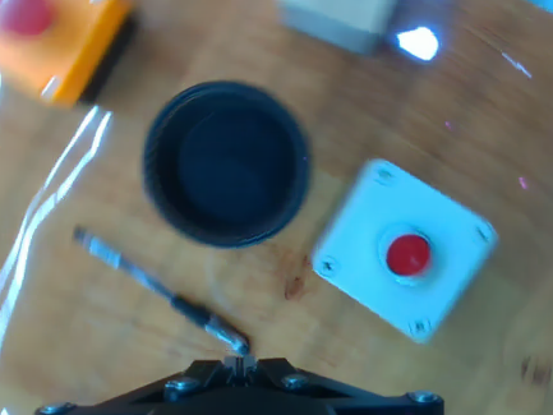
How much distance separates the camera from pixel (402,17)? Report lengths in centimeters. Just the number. 34.1
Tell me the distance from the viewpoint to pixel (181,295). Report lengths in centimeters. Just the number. 35.4
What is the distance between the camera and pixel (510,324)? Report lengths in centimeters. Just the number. 36.0
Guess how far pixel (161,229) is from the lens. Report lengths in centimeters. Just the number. 35.0
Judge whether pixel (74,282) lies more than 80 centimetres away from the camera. no
